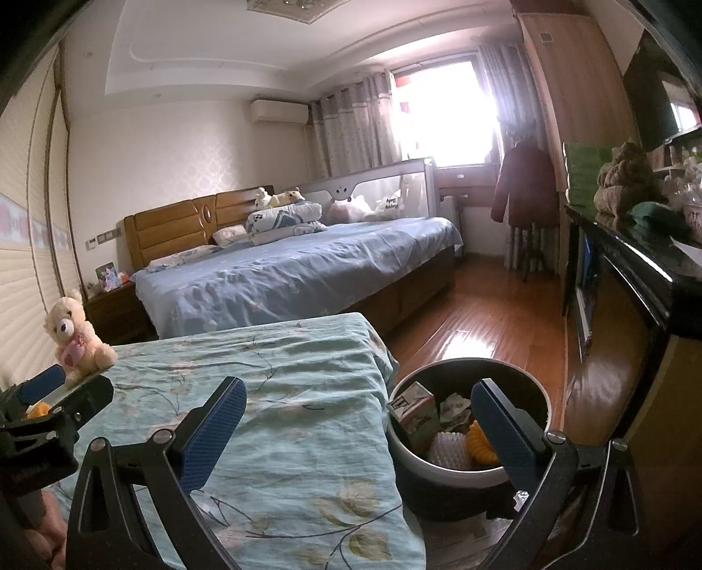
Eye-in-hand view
Going straight from the surface at (214, 217) to the surface at (206, 194) covers 0.22 m.
In the real scene, the trash bin near (439, 472) and the surface at (524, 257) are separated by 2.10 m, point to point.
The range from the camera to the trash bin near (439, 472) is 0.19 m.
